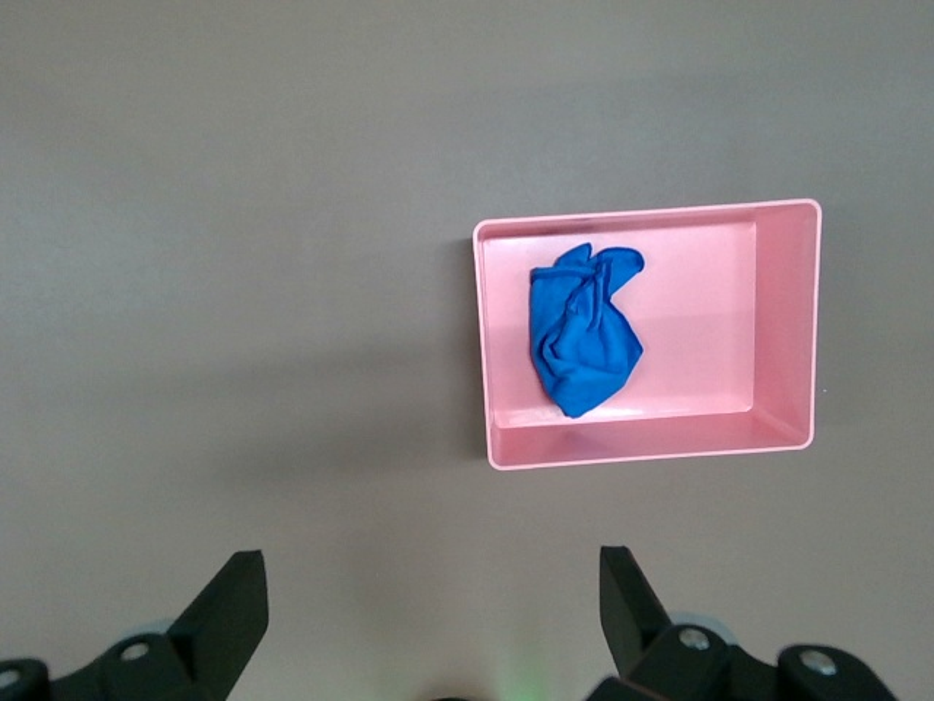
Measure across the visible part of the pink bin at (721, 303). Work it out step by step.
Physical size ~ 33.3 cm
Edge pixels: (482, 346), (815, 324)
Apparent size = sqrt((815 - 482)**2 + (346 - 324)**2) = 334 px
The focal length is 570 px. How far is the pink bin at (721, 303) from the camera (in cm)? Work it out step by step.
Depth = focal length * physical size / apparent size = 570 * 33.3 / 334 = 56.8 cm
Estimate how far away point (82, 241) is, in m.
0.615
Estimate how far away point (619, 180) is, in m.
0.599
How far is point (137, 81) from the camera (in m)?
0.585
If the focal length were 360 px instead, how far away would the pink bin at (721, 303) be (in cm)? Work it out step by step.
Depth = focal length * physical size / apparent size = 360 * 33.3 / 334 = 35.9 cm
